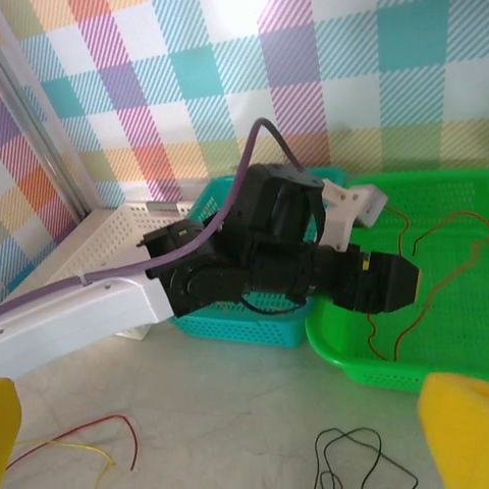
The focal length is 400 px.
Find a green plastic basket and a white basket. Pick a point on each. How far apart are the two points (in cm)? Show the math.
Green plastic basket: at (479, 330), depth ≈ 50.3 cm
White basket: at (108, 231), depth ≈ 84.2 cm
Gap across the image ≈ 57.3 cm
Depth gap = 84.2 - 50.3 = 33.9 cm
Total distance = √(gap across the image² + depth gap²) = √(57.3² + 33.9²) = 66.6 cm
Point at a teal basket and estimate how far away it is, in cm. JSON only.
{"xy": [228, 321], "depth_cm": 50.4}
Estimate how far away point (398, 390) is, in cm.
47.4
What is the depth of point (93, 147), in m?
0.95
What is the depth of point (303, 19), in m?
0.59
